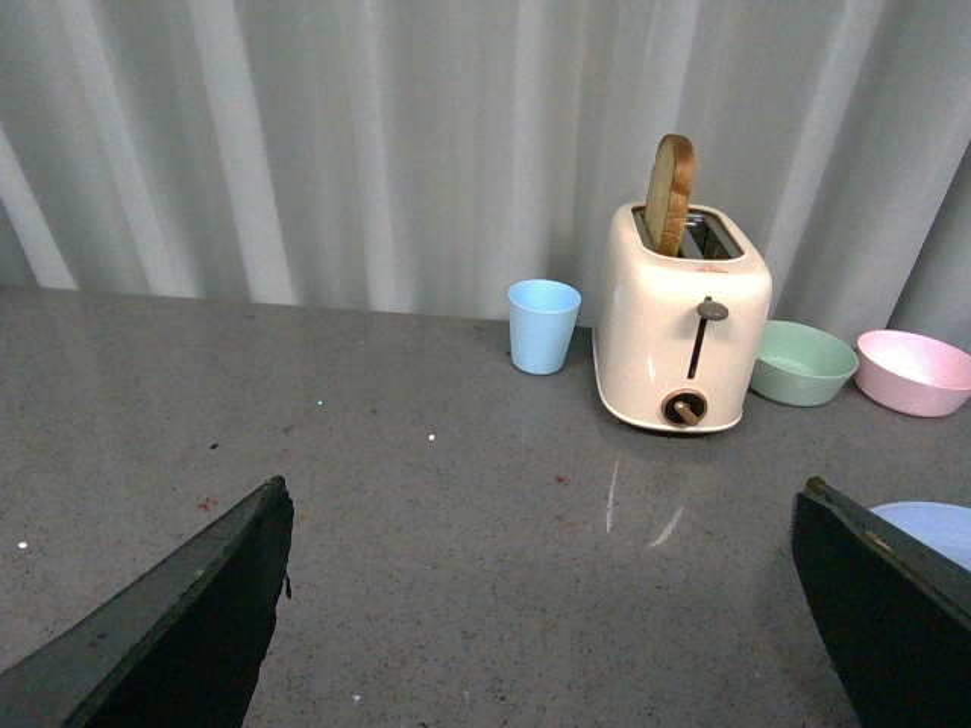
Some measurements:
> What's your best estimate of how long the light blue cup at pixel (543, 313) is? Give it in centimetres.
10.7 cm
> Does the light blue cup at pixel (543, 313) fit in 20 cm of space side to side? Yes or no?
Yes
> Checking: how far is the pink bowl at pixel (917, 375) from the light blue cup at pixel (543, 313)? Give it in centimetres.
44.1 cm
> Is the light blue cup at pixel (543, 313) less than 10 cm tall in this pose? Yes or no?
Yes
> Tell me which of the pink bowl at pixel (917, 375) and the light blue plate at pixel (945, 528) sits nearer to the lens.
The light blue plate
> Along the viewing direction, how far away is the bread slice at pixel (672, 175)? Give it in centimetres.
53.7 cm
